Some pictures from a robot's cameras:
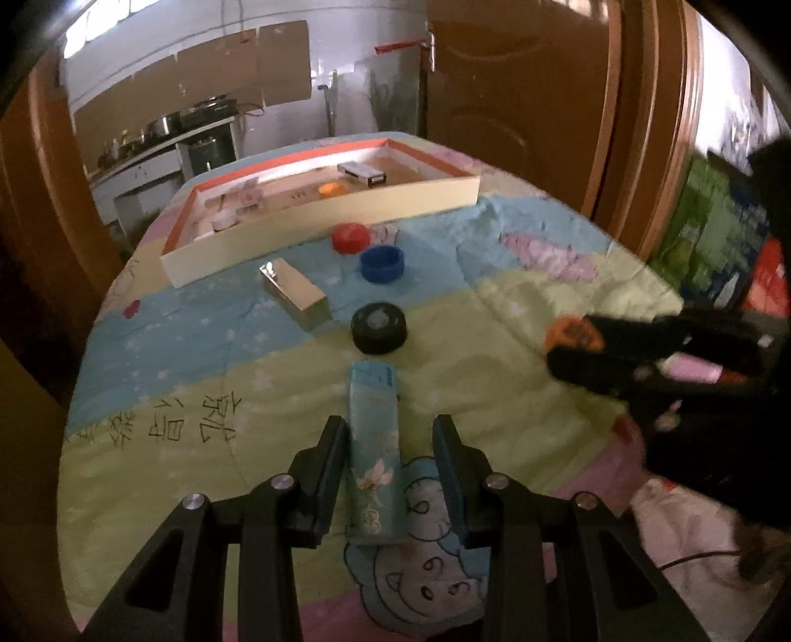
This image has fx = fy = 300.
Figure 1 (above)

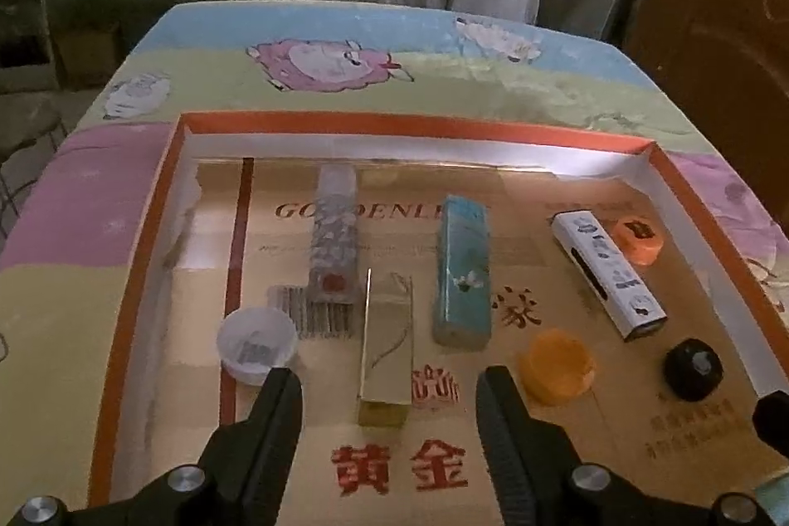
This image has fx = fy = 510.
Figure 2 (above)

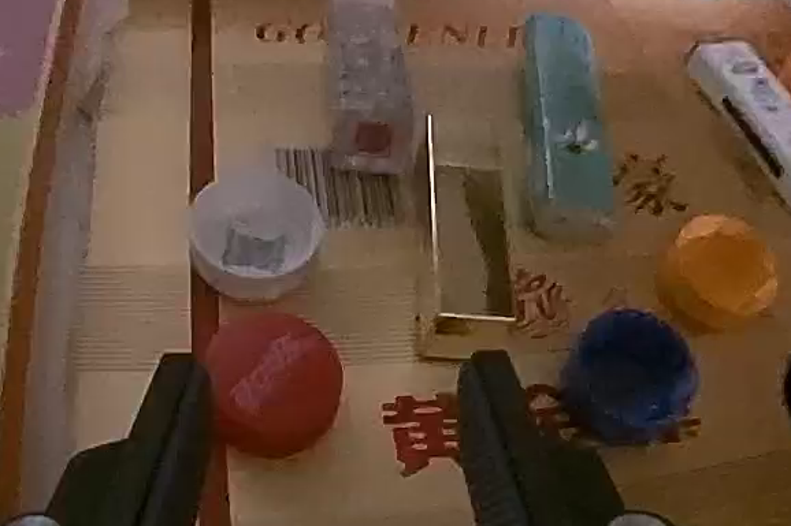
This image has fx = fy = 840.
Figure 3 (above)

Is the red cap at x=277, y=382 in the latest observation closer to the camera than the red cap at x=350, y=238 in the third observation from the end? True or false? True.
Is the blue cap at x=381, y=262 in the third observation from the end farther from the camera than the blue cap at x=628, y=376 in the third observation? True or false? True.
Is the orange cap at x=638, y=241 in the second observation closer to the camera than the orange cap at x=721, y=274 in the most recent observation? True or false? False.
